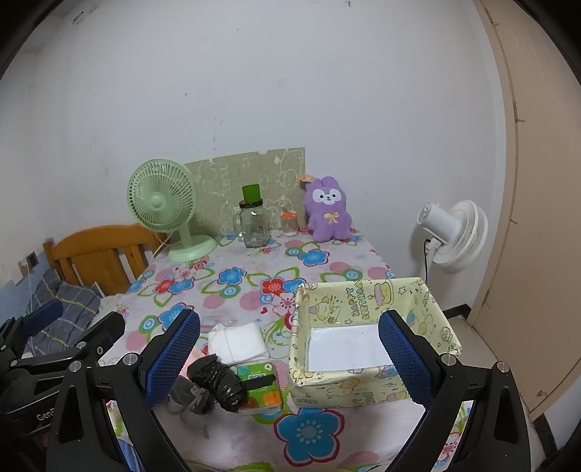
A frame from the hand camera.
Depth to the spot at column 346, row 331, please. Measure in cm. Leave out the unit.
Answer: 33.9
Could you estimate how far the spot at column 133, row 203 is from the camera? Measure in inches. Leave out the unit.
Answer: 20.4
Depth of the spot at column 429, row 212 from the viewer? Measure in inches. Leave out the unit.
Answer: 25.6
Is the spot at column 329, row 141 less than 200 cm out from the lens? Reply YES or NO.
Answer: YES.
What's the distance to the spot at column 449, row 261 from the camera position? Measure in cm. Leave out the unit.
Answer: 63.0
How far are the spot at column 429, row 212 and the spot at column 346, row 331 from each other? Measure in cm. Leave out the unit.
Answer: 55.8
